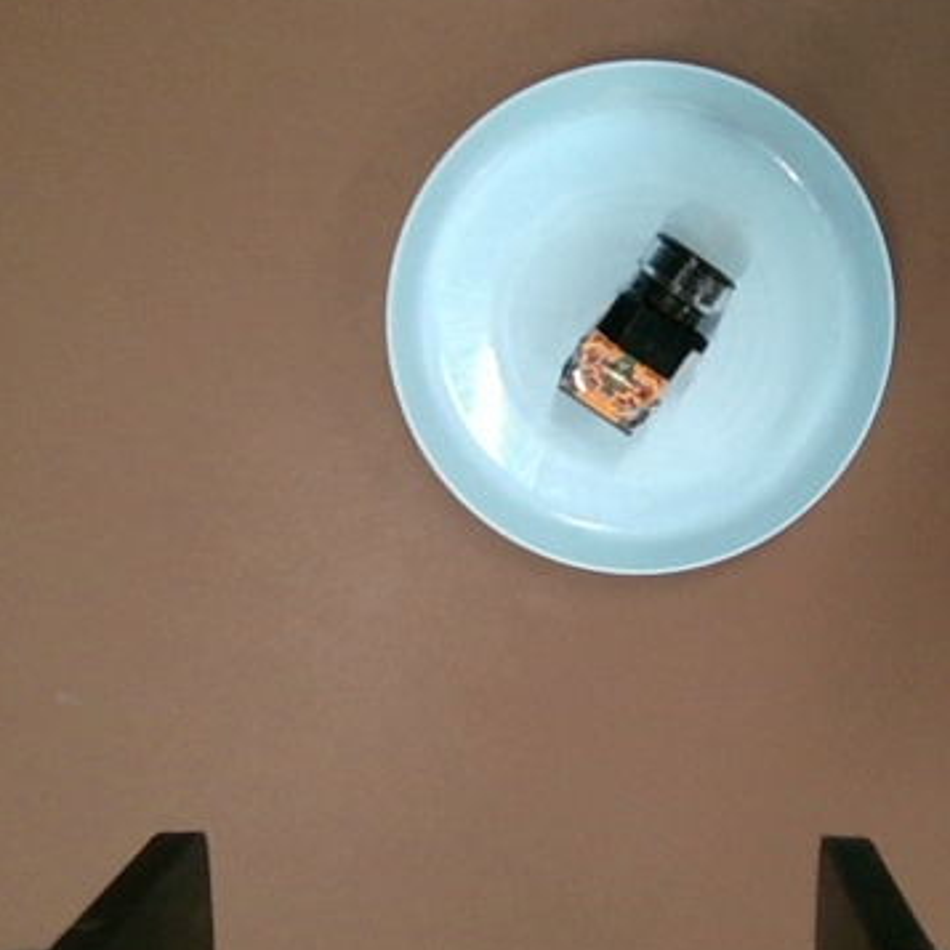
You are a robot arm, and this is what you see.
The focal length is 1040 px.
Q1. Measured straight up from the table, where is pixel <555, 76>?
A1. Its height is 0.7 inches.

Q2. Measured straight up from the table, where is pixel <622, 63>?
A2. Its height is 0.8 inches.

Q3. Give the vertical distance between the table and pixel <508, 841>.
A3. Its height is 0.0 inches.

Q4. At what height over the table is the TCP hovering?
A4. The drop is 10.1 inches.

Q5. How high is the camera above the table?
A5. It's 15.8 inches up.

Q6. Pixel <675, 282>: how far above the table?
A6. It's 1.4 inches up.

